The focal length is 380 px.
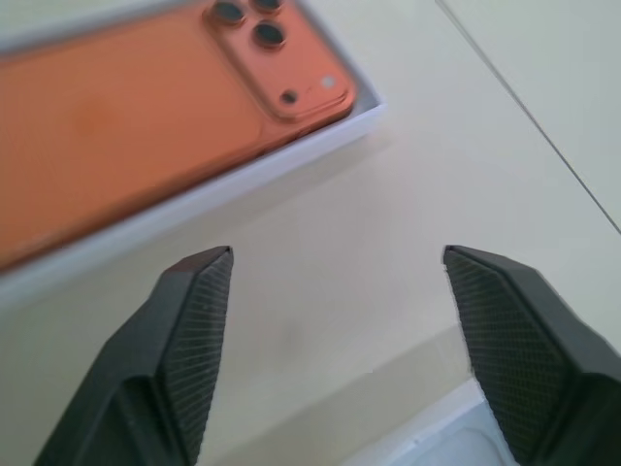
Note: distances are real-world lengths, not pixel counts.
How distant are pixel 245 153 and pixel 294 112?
1.14 inches

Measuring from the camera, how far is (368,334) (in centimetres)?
15.7

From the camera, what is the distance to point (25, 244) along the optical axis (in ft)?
0.407

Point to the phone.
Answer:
[146,107]

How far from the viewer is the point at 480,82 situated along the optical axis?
8.98 inches

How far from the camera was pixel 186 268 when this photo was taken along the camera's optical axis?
0.080 meters

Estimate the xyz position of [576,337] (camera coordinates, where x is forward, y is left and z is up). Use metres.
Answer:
(0.061, -0.044, -0.017)

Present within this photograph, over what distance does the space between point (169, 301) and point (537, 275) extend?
0.071 m

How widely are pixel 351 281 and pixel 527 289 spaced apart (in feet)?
0.308

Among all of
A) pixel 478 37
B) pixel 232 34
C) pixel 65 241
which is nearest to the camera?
pixel 65 241

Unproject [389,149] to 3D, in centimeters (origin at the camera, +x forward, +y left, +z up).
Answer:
(19.2, -4.2, 4.1)

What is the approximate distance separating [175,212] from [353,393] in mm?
98

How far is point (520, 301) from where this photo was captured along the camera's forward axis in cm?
6.9

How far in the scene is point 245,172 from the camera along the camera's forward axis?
0.510ft

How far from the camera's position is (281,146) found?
16.3cm

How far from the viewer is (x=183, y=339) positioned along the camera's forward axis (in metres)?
0.066

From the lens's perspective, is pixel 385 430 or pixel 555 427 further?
pixel 385 430

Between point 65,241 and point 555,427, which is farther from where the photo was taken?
point 65,241
